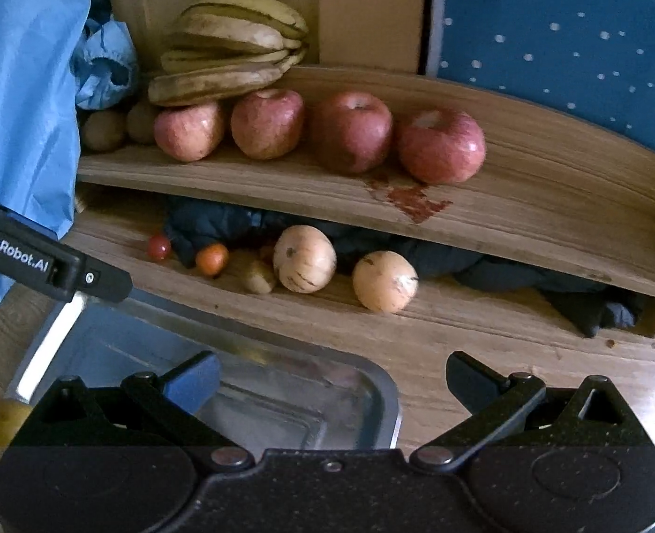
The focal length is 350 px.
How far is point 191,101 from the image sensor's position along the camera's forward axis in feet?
0.797

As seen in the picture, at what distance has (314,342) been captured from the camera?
251mm

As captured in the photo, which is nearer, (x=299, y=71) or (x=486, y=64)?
(x=486, y=64)

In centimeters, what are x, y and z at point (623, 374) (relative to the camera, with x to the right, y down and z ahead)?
(25.2, 9.1, 20.8)

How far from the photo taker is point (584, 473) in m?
0.041

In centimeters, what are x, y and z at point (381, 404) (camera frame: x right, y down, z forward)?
(3.3, 8.6, 20.5)

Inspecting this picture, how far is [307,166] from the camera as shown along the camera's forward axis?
0.281 m

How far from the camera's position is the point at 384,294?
24.3cm

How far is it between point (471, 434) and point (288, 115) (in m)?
0.251

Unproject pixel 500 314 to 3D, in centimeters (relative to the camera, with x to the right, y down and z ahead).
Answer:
(14.0, 3.9, 25.9)

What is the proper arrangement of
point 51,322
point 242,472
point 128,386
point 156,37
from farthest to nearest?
1. point 156,37
2. point 51,322
3. point 128,386
4. point 242,472

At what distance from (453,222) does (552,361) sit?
5.37 inches

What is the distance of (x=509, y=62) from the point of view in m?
0.222

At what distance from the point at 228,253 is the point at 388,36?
228 mm

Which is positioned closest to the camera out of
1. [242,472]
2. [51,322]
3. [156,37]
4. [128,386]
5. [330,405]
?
[242,472]

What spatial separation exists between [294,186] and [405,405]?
179 millimetres

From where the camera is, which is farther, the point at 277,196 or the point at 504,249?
the point at 277,196

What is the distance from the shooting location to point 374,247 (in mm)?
272

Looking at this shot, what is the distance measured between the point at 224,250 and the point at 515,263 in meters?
0.238

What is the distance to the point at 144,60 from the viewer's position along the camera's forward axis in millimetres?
310

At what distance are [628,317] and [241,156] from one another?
0.375 metres

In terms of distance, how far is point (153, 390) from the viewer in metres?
0.076

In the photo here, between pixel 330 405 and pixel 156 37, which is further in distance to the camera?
pixel 156 37
